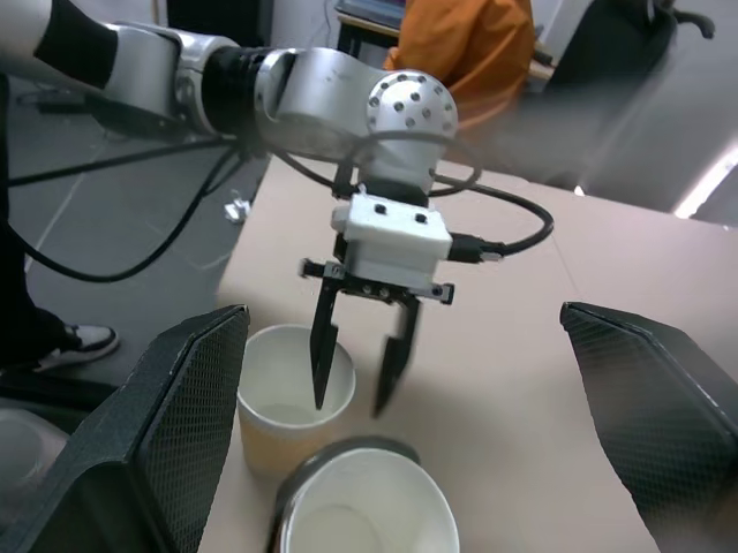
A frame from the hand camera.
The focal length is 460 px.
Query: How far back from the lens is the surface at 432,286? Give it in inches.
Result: roughly 9.6 inches
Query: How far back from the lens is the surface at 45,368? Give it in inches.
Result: roughly 42.4 inches
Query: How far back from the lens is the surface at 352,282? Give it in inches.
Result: roughly 9.8 inches
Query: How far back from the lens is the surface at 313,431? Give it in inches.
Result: roughly 9.9 inches
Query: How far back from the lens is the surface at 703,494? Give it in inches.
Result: roughly 2.4 inches
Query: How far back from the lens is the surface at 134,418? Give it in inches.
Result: roughly 2.4 inches
